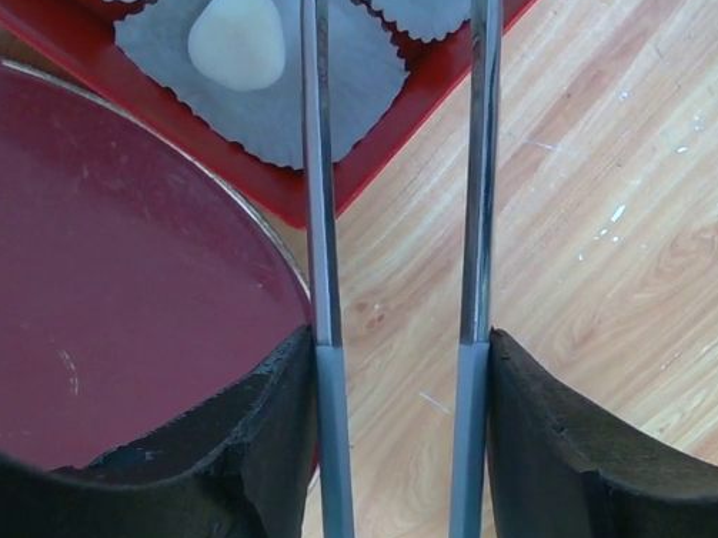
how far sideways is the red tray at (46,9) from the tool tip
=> left 4in
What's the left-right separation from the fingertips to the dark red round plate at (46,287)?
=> left 6in
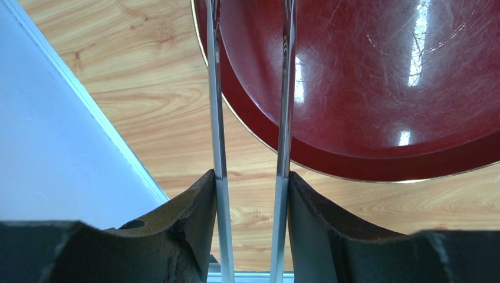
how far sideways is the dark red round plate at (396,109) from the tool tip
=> right 5in
